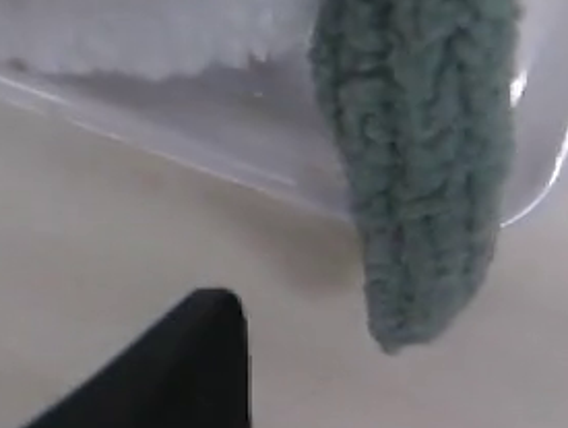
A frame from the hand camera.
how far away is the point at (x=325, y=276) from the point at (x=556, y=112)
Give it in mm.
Approximately 68 millimeters
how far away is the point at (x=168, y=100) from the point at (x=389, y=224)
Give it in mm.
Approximately 104 millimeters
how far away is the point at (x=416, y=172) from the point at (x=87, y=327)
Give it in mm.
Approximately 131 millimeters
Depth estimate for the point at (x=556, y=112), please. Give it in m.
Approximately 0.239 meters
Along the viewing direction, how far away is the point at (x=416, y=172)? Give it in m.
Approximately 0.128 meters
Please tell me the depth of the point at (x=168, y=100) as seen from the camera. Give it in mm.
Approximately 231 millimeters
